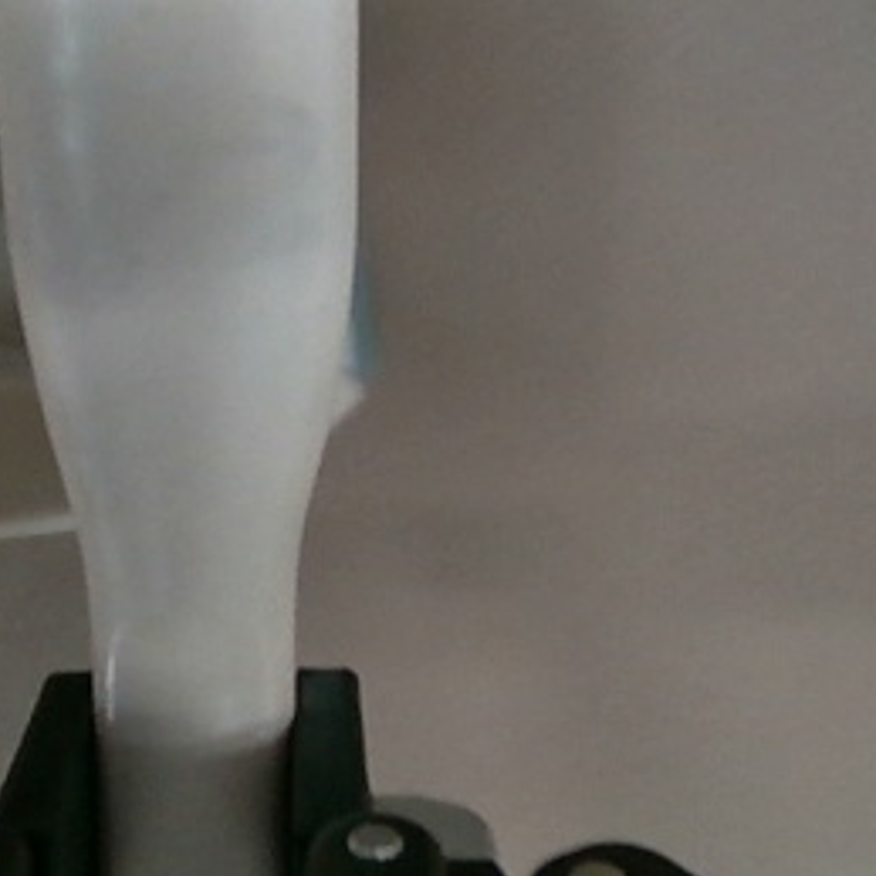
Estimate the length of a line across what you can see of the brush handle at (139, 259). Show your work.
Real size ≈ 3.6 cm
Endpoints: (10, 262), (355, 255)
Apparent size = √((355 - 10)² + (262 - 255)²) = 345 px
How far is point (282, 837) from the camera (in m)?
0.138
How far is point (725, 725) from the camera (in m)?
0.224
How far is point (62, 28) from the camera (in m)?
0.121
